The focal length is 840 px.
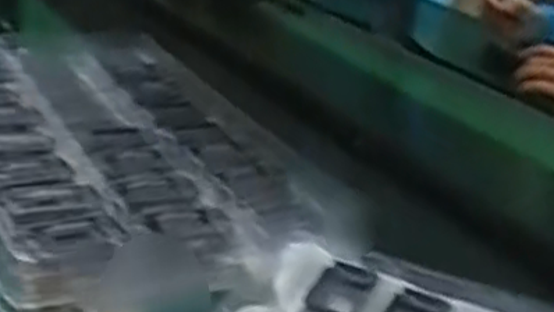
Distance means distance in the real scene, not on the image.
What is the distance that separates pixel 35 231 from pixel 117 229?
0.200 ft

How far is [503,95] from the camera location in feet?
3.980

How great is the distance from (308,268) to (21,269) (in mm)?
200

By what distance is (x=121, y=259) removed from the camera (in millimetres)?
609

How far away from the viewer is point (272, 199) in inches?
28.93

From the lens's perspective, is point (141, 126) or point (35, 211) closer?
point (35, 211)

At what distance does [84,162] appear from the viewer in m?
0.725

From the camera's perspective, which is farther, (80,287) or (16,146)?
(16,146)

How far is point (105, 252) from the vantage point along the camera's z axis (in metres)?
0.600

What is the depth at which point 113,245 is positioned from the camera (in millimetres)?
606

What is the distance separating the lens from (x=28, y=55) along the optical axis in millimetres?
1001

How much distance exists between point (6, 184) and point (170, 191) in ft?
0.442

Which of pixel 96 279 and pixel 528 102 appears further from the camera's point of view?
pixel 528 102

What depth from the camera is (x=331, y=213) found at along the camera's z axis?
76.3 centimetres

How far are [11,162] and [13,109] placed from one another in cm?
14.4

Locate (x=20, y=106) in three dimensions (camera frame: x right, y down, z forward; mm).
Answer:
(-258, -50, 828)

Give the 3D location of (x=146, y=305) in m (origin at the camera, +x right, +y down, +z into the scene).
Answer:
(-0.094, 0.109, 0.601)

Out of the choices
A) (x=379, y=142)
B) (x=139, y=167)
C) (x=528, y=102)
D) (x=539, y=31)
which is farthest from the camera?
(x=539, y=31)

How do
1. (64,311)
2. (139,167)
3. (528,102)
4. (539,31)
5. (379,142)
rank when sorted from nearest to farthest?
(64,311) → (139,167) → (379,142) → (528,102) → (539,31)

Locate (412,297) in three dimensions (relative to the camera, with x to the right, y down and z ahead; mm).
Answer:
(89, 93, 555)

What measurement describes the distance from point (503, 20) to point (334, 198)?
66.5cm

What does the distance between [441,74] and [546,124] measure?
15.9 cm

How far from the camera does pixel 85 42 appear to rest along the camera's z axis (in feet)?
3.258
